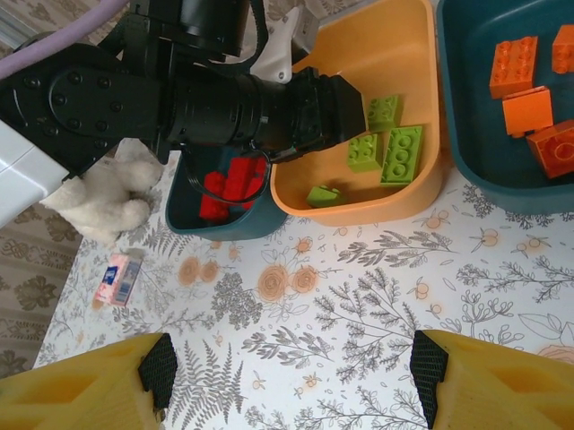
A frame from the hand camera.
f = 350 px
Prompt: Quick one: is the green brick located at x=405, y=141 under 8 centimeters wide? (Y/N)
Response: Y.

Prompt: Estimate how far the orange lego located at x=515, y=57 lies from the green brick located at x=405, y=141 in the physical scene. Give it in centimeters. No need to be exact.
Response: Roughly 11 centimeters in a straight line.

